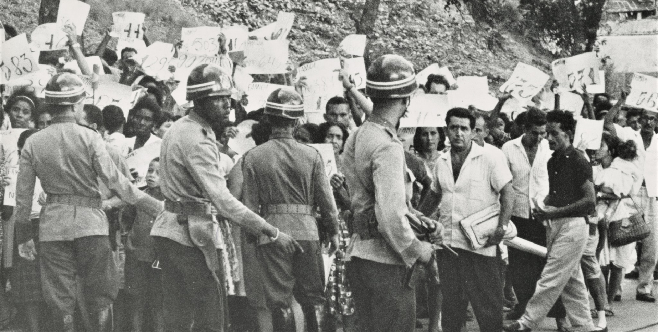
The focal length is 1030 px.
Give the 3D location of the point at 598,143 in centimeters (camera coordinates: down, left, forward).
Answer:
(-22, -258, 987)

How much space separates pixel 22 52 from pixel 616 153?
6064 millimetres

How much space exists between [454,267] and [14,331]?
356cm

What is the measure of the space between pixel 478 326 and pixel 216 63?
141 inches

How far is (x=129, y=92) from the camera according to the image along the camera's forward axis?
918 centimetres

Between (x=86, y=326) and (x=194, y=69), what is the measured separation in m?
2.11

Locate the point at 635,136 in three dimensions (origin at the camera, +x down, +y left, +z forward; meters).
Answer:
(-0.33, -3.50, 11.78)

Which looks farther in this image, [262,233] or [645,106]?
[645,106]

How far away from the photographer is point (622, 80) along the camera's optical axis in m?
36.8

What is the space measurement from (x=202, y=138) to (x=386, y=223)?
1558 millimetres

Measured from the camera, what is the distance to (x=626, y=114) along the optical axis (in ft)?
43.7

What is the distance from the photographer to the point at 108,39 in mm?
11508

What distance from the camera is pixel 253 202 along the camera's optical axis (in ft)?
22.8

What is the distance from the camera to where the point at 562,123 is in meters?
8.38

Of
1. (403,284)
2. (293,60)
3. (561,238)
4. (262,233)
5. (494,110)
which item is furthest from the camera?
(293,60)

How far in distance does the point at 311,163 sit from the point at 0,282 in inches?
114

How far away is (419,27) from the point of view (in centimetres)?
3594

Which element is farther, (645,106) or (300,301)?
(645,106)

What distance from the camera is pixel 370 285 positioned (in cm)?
511

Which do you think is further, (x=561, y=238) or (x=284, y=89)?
(x=561, y=238)

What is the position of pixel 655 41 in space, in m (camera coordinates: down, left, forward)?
(-4.07, -10.66, 33.75)

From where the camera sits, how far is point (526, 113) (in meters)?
9.99

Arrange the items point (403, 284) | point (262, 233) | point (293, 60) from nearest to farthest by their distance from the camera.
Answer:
point (403, 284) < point (262, 233) < point (293, 60)
